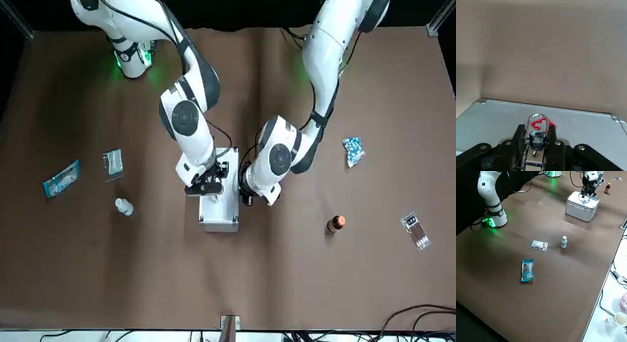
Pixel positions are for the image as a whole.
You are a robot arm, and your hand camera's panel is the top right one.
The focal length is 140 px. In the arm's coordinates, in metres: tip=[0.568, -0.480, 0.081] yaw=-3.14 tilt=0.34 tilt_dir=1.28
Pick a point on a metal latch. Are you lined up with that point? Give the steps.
Metal latch: pixel (537, 137)
Where the gripper would land: (537, 132)
Offset right in the picture ≈ 0.004 m
Offset up in the picture ≈ 0.013 m (measured parallel to the ground, though from here the point appears below the landing spot)
Picture right, in the arm's axes = (cos(yaw), sin(yaw)) = (cos(-3.14), sin(-3.14)) = (-1.000, -0.002)
Picture up, in the arm's axes = (-sin(yaw), cos(yaw)) = (0.002, -1.000)
Move = offset right × picture right + offset up × picture up = 0.004 × (-1.000, -0.002) + 0.013 × (0.002, -1.000) = (-0.004, -0.013) m
Target = tip + move = (0.568, -0.480) + (-0.004, -0.013) = (0.564, -0.493) m
Length of the move = √((-0.004)² + (-0.013)²) = 0.014 m
Lined up (within 0.02 m)? 0.014 < 0.02, so yes
